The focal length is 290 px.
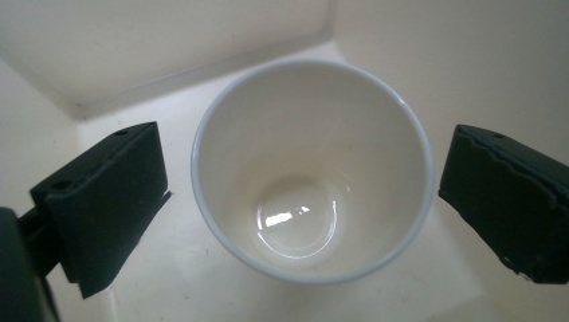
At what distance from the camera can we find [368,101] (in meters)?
0.109

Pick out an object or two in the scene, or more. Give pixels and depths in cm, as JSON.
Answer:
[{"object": "white cup", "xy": [309, 167], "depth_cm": 17.1}]

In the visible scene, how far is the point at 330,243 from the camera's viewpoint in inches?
6.49

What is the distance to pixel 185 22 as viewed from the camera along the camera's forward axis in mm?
191

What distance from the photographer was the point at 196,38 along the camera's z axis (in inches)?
8.01

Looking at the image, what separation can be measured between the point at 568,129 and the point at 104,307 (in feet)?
0.745

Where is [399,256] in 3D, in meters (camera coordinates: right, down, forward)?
(0.068, 0.057, 0.173)

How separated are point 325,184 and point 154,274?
0.112 meters

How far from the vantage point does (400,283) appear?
0.167 m

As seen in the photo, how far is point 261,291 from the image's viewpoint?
0.164m

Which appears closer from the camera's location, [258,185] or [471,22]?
[471,22]

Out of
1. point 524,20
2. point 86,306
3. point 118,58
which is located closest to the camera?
point 524,20

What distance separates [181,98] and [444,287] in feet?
0.687

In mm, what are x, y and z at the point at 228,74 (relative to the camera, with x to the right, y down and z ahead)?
(-42, -66, 221)

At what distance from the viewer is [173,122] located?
0.204 metres

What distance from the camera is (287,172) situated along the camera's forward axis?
0.577ft

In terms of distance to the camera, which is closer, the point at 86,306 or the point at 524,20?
the point at 524,20

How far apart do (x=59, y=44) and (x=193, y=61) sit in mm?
80
